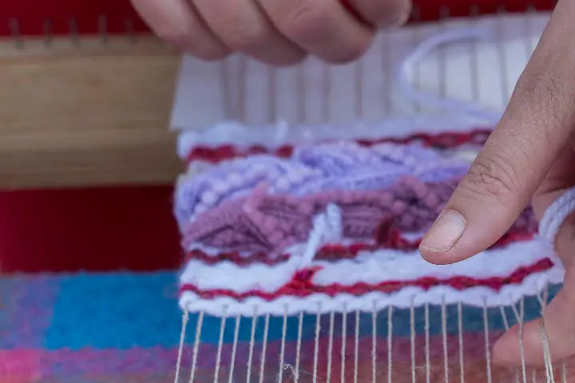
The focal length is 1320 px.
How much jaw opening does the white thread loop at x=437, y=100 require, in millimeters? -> 28 mm
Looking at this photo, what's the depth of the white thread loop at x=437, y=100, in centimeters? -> 47.9 cm
